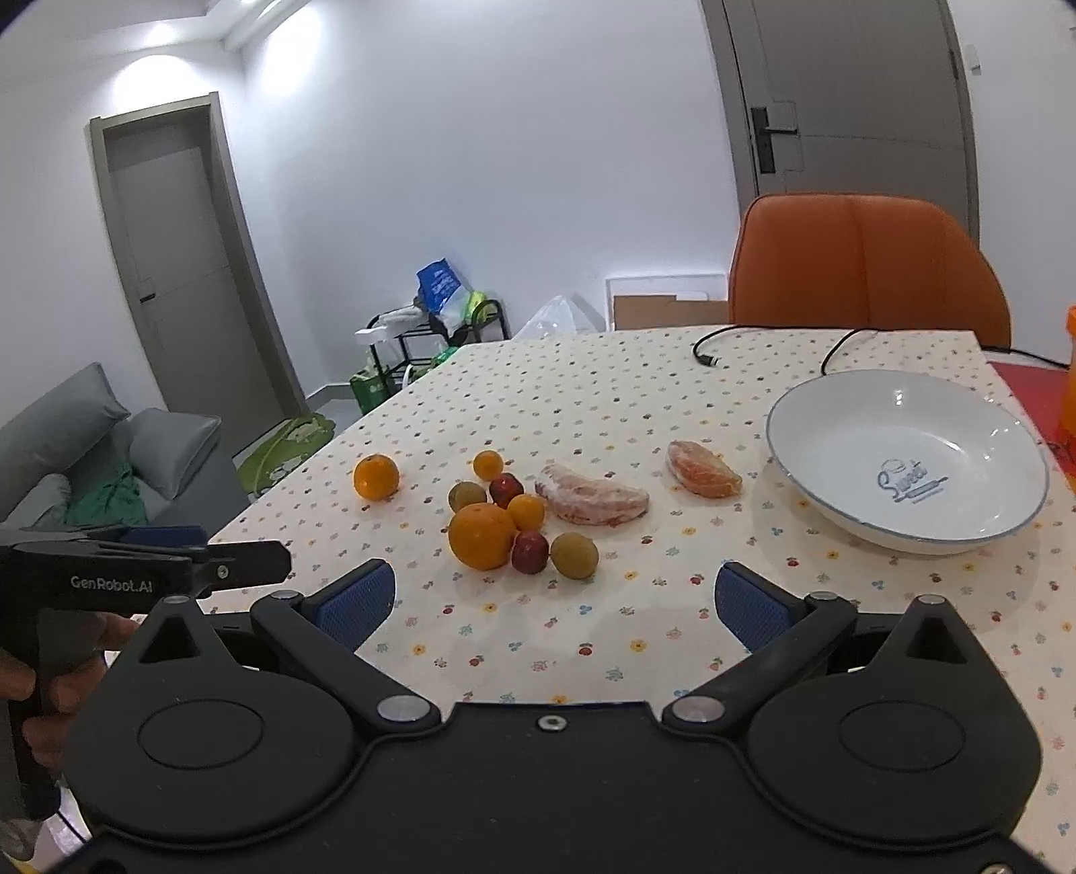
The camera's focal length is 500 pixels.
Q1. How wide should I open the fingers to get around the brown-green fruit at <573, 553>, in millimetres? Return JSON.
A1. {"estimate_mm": 28}

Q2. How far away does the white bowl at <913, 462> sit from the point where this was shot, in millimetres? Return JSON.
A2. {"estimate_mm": 290}

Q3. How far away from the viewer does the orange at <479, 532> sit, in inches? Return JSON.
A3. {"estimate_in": 11.5}

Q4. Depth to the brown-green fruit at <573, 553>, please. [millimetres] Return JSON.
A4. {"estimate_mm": 275}

